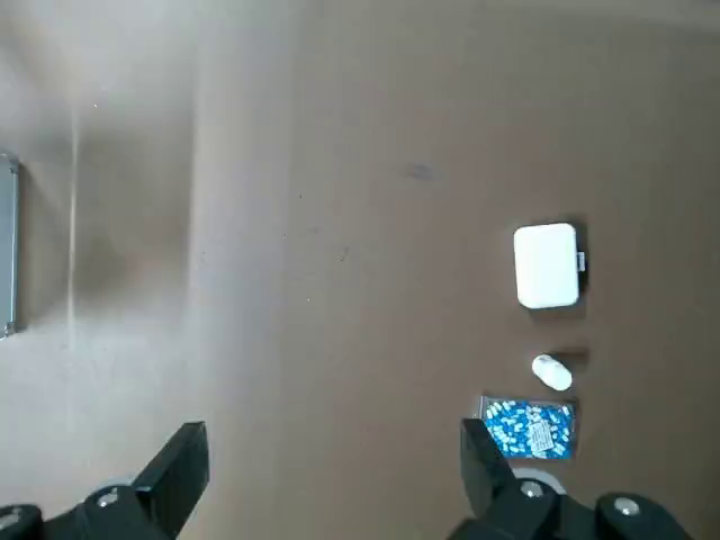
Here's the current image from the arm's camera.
The surface at (671, 55) and the surface at (116, 334) are 84.6 centimetres apart.
The surface at (662, 227) and the surface at (314, 354) are 51.2 centimetres apart.
The surface at (221, 258) and the surface at (235, 32) are 30.0 centimetres apart.
From where the picture was taken, the surface at (671, 55) is about 57.2 centimetres away.
The range from the camera to the surface at (314, 354) is 61.4 centimetres.
The camera is separated from the surface at (662, 227) by 59.4 centimetres.
